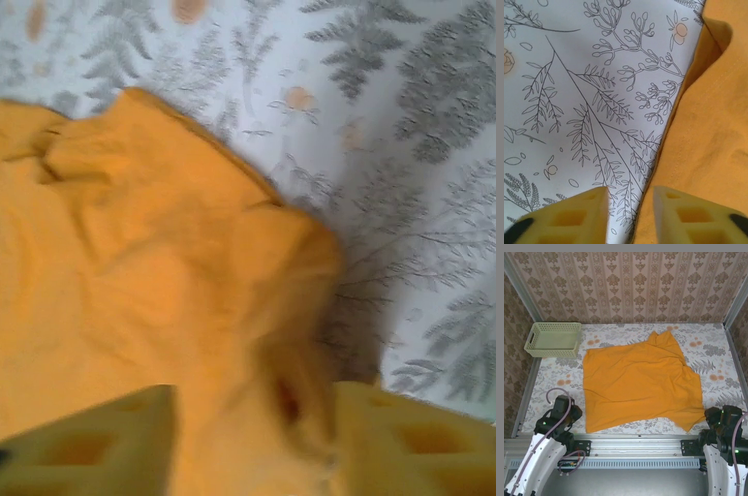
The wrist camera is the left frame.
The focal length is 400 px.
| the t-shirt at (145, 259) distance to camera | 291mm |
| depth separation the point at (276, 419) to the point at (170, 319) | 104mm |
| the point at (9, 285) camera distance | 424mm |
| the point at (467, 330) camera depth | 187mm |
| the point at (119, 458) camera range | 62mm |
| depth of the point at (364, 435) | 69mm |
